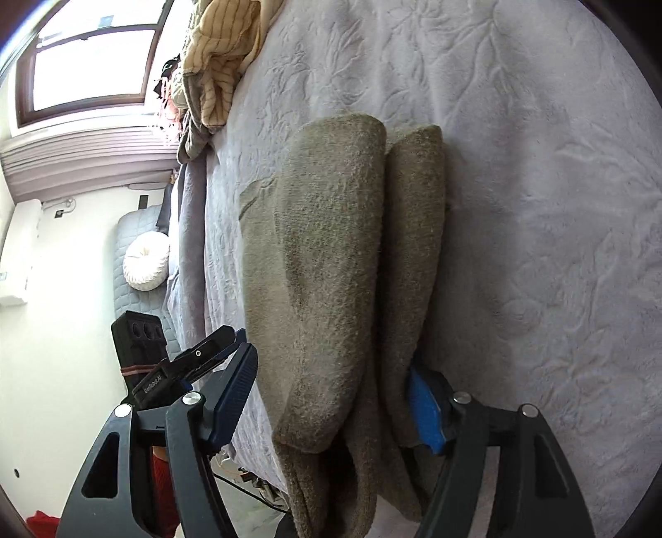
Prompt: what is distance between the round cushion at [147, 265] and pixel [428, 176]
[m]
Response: 1.544 meters

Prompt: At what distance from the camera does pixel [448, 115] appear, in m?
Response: 0.094 meters

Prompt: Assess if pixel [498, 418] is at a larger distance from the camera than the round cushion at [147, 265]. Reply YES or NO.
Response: NO

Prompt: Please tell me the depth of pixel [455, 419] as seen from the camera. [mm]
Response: 69 millimeters

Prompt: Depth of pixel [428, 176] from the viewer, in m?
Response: 0.088 meters

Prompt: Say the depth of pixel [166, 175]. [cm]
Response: 184.0 centimeters

